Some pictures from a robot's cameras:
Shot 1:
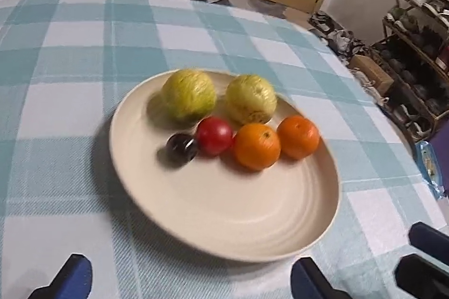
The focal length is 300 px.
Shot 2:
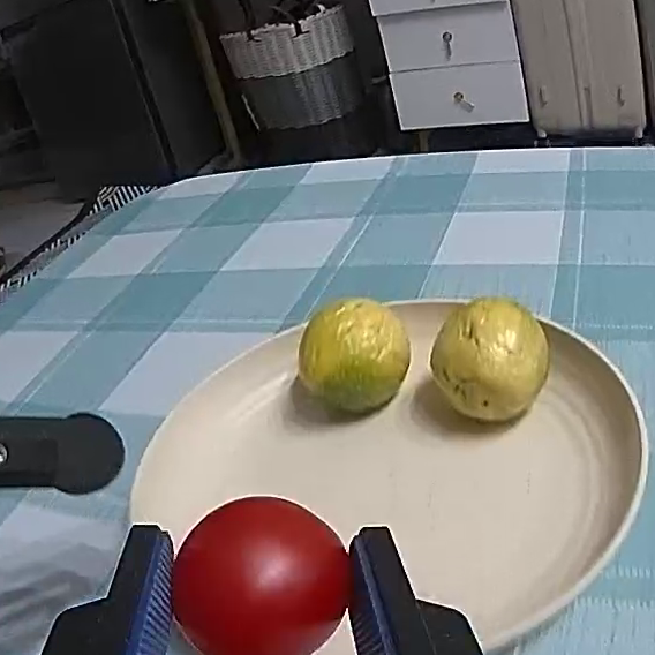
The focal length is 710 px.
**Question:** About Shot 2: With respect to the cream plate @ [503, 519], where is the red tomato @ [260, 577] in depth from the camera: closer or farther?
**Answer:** closer

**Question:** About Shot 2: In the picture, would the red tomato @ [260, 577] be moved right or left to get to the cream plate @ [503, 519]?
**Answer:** right

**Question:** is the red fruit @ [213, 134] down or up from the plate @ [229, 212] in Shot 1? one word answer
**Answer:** up

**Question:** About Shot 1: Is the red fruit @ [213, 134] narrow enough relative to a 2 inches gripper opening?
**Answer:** yep

